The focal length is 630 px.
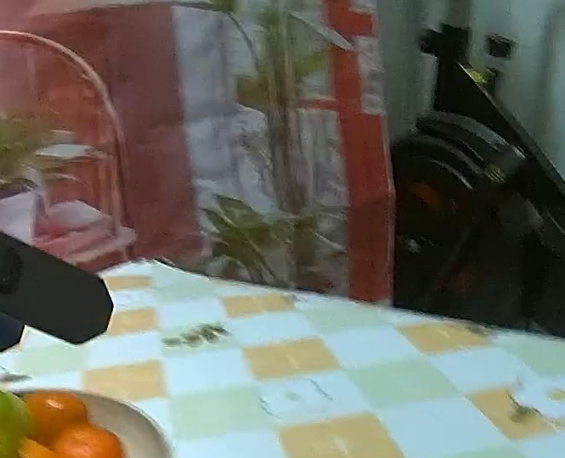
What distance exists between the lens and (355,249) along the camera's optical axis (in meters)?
1.19

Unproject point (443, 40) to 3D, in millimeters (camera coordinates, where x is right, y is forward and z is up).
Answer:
(303, 1156, 369)

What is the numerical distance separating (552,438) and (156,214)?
0.80 metres

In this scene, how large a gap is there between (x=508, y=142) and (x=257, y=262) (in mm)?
497

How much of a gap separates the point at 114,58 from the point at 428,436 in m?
0.79

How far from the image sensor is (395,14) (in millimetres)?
1520

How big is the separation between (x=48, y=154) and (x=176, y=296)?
1.527ft

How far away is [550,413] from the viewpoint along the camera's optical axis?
0.31m

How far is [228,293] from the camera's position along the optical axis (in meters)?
0.55

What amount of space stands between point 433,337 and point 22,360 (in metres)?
0.30

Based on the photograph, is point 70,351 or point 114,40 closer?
point 70,351

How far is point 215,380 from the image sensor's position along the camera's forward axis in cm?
38.6

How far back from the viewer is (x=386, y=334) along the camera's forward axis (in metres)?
0.43

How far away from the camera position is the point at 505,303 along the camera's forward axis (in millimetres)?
1136

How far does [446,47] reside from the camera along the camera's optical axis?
1.15m

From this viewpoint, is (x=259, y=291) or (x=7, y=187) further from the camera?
(x=7, y=187)

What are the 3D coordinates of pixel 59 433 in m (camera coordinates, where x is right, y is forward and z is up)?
(-0.108, 0.281, -0.096)

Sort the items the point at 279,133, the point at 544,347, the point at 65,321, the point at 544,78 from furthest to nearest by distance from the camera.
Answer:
the point at 544,78, the point at 279,133, the point at 544,347, the point at 65,321

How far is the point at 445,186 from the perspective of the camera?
1196 mm

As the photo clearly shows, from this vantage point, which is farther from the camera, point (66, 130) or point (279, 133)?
point (279, 133)

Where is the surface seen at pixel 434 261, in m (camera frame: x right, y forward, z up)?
(0.305, 1.254, -0.060)

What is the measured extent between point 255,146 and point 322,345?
0.68m

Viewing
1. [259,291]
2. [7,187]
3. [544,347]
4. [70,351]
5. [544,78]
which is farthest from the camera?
[544,78]
